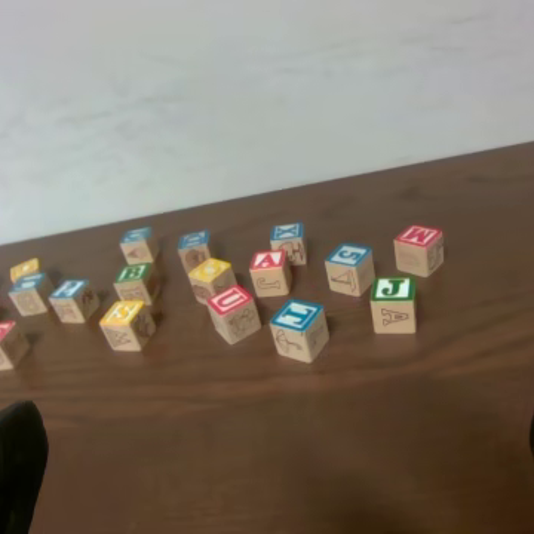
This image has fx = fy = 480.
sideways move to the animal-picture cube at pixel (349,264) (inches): 2 to the right
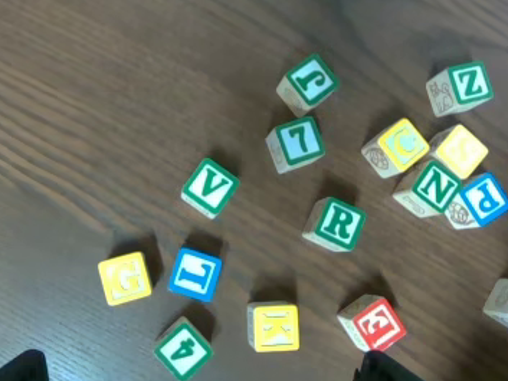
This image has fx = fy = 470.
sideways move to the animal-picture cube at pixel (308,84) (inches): 3 to the right
